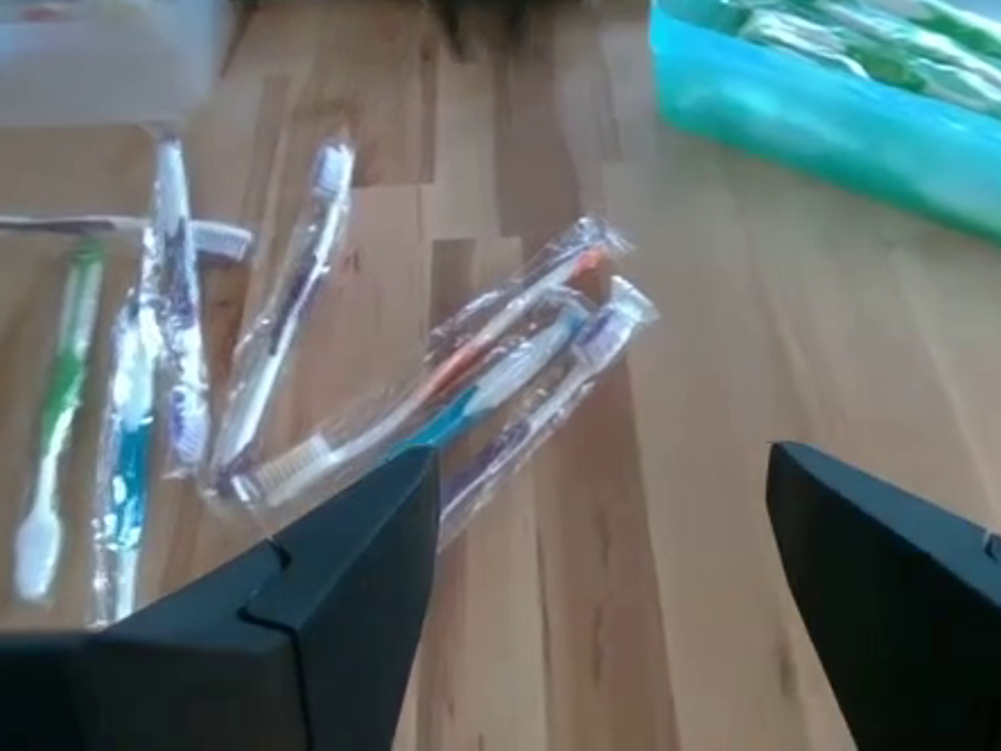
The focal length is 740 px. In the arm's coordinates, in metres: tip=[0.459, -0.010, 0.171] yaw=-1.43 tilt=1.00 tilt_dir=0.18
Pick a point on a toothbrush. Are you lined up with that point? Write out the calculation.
Toothbrush: at (39, 534)
Spot straight below the gripper: (608, 700)
Offset right in the image: about -0.209 m
Offset up in the image: about 0.051 m
Image right, in the arm's axes = (cos(yaw), sin(yaw)) = (cos(-1.43), sin(-1.43)) = (0.140, -0.990)
Image up, in the arm's axes = (-sin(yaw), cos(yaw)) = (0.990, 0.140)
Move = offset right * image right + offset up * image up = -0.209 * (0.140, -0.990) + 0.051 * (0.990, 0.140) = (0.021, 0.214) m
New position = tip + move = (0.459, -0.010) + (0.021, 0.214) = (0.480, 0.204) m
Distance to move = sqrt(0.021^2 + 0.214^2) = 0.215 m
Lined up (within 0.02 m)? 0.215 >= 0.02, so no
